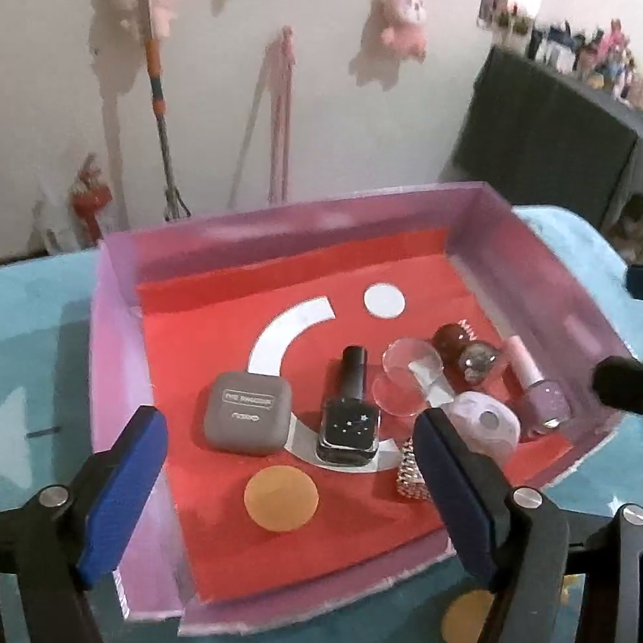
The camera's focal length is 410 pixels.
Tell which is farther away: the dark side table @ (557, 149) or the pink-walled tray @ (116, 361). dark side table
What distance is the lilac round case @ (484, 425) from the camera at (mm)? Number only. 215
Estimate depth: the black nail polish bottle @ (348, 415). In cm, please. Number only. 22.3
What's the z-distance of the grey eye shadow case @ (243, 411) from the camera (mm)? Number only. 224
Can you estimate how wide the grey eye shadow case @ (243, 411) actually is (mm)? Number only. 50
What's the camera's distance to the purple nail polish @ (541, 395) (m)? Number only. 0.234
